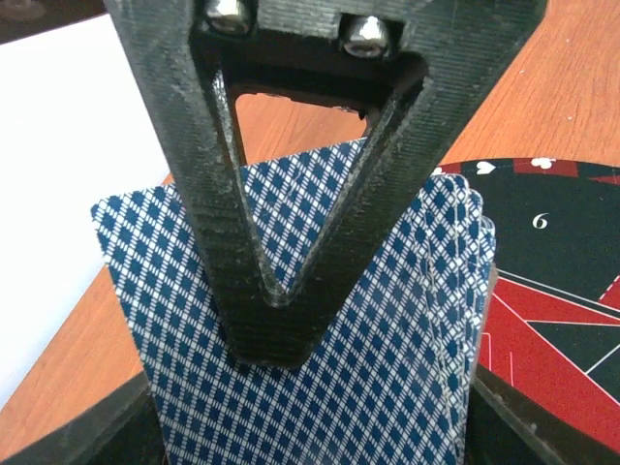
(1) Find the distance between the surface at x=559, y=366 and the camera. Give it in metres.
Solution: 0.231 m
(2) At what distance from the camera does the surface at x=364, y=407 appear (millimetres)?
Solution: 81 mm
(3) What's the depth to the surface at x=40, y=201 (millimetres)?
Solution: 465 mm
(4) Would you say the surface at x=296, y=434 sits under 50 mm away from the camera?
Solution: no
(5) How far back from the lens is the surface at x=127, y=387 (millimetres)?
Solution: 71 mm
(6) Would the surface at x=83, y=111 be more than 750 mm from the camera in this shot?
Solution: no
